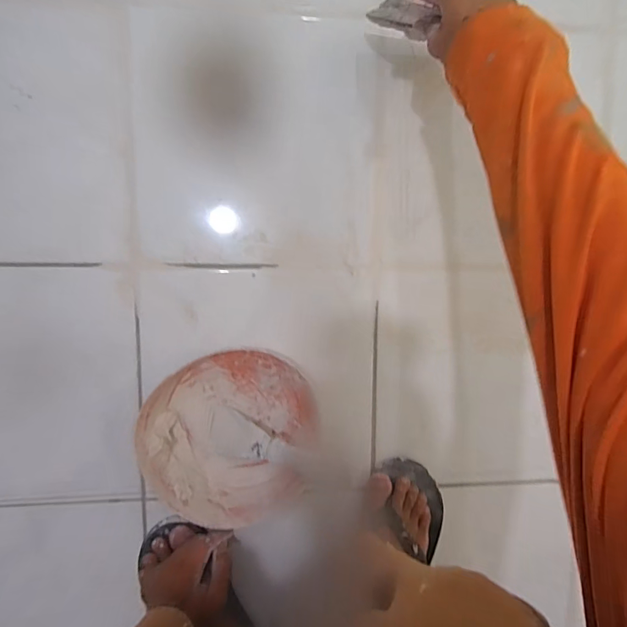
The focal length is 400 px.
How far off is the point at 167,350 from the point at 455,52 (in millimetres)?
438

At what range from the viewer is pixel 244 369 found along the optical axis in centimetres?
50.9

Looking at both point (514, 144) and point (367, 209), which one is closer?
point (514, 144)

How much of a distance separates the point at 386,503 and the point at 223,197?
44.3 centimetres

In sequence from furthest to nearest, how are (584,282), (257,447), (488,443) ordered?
(488,443), (257,447), (584,282)

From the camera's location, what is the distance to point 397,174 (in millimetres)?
504

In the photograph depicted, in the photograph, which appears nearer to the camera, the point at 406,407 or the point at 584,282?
the point at 584,282

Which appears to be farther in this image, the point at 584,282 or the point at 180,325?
the point at 180,325

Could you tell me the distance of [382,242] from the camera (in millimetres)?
513

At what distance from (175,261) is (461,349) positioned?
0.39 meters

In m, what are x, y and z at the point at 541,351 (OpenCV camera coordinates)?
(0.156, 0.026, 0.275)

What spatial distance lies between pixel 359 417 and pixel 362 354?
86mm

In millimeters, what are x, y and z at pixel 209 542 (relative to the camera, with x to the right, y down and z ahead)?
(-122, 268, 470)

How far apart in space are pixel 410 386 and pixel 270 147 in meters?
0.36

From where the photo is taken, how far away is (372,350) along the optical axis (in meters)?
0.53

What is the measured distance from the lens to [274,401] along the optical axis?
521 mm

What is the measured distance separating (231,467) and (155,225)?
318 millimetres

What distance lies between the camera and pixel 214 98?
47.9 cm

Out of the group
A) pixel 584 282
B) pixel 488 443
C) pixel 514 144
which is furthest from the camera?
pixel 488 443

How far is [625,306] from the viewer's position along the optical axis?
229 millimetres

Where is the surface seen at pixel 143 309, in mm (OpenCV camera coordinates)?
(-210, -5, 493)

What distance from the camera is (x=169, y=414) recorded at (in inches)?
19.51

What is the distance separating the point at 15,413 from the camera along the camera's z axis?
486 mm
